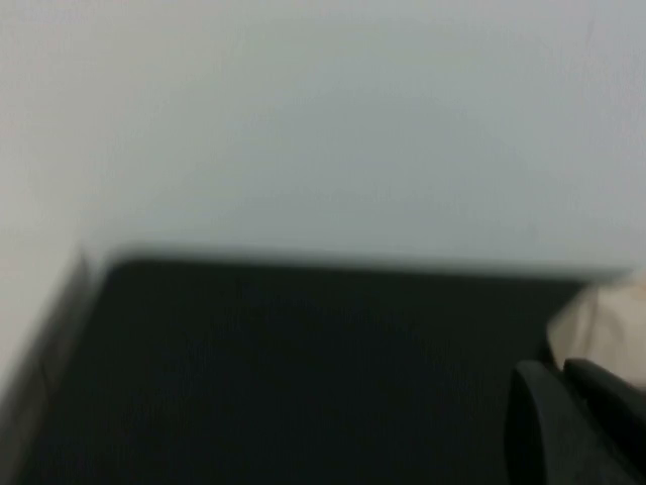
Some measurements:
Please tell me the depth of the pencil case at (605, 319) as seen from the camera. Give it in metres. Just the number.
Answer: 0.519
Report the depth value at pixel (190, 132). Give it in metres. Just the number.
Answer: 0.591
How far from pixel (190, 132) is pixel (379, 165), in metres? Just the number.
Answer: 0.189
Pixel (199, 37) — depth, in metres? Just the number.
Answer: 0.537
